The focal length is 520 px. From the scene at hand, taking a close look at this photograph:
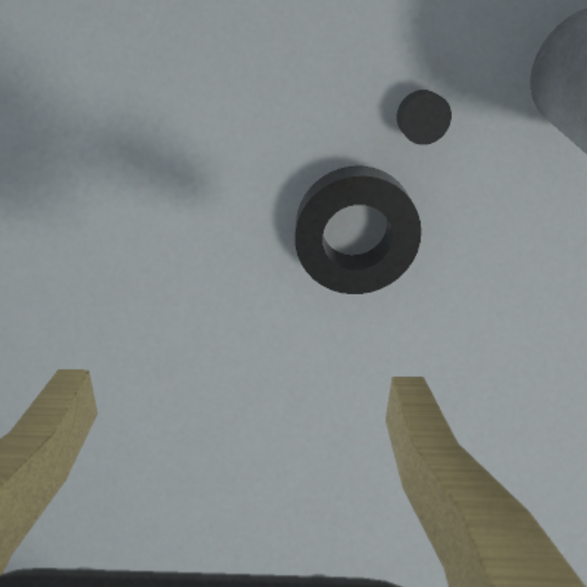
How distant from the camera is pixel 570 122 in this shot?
0.609ft

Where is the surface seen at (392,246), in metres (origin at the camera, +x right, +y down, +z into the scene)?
(0.045, -0.021, 0.244)

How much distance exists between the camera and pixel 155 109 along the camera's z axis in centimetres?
23.7

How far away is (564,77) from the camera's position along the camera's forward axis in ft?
0.616

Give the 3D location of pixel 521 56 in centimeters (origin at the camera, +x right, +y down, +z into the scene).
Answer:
(9.4, -9.8, 22.6)

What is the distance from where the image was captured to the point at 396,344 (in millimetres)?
290

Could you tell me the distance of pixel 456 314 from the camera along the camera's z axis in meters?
0.281

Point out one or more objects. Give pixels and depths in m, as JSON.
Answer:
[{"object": "cap", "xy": [424, 116], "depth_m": 0.223}]

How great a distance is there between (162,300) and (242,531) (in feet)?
0.629

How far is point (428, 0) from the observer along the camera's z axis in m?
0.217

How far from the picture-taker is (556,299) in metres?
0.276

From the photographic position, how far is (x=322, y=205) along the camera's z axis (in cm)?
23.6
